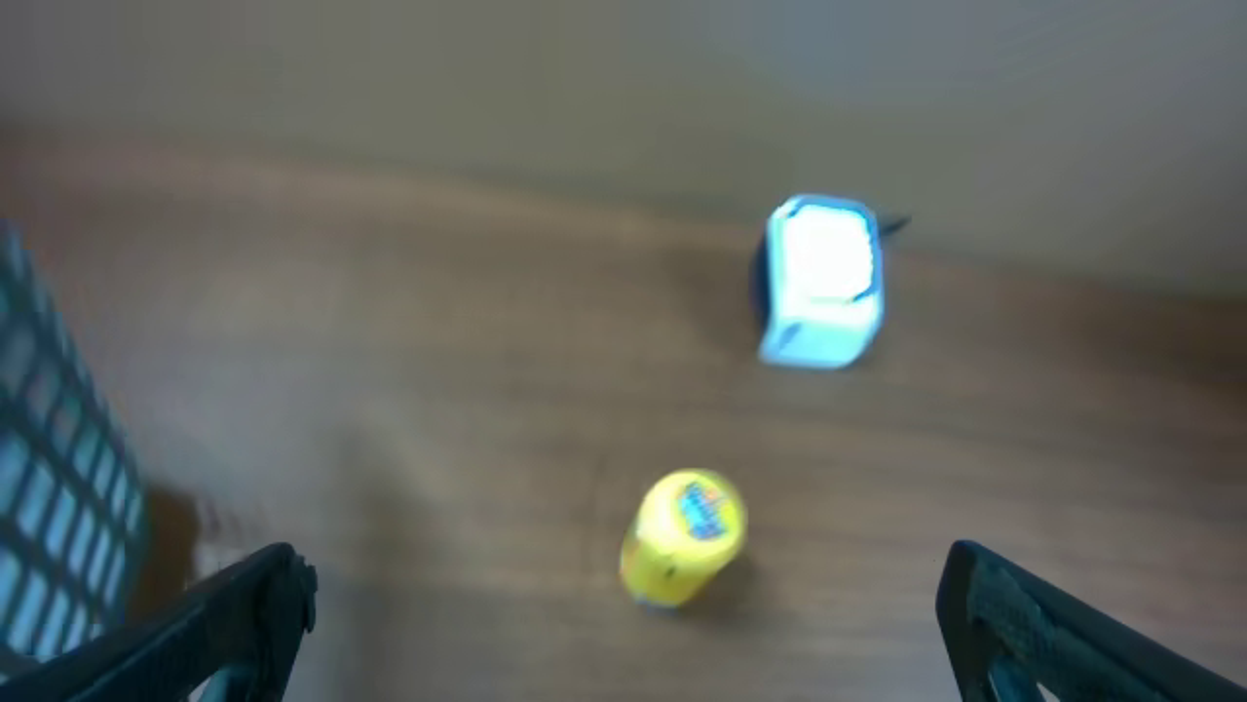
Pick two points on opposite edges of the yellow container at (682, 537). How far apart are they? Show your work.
Physical size ≈ 5.5 cm
Opposite edges: (642, 501), (715, 574)
Apparent size = sqrt((715 - 642)^2 + (574 - 501)^2) = 103 px
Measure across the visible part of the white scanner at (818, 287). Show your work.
Physical size ≈ 15.2 cm
Opposite edges: (798, 367), (841, 199)
Apparent size = sqrt((841 - 798)^2 + (367 - 199)^2) = 173 px
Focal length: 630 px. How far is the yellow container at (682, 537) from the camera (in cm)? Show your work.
Distance = focal length * physical size / apparent size = 630 * 5.5 / 103 = 33.6 cm
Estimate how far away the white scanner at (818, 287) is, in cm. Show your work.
Distance = focal length * physical size / apparent size = 630 * 15.2 / 173 = 55.4 cm
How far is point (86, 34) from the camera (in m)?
0.51
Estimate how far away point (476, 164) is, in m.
0.61
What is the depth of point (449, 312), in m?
0.52
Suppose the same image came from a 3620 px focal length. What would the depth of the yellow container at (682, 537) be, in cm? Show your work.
Distance = focal length * physical size / apparent size = 3620 * 5.5 / 103 = 193.3 cm
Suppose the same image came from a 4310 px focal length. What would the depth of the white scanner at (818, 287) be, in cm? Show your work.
Distance = focal length * physical size / apparent size = 4310 * 15.2 / 173 = 378.7 cm
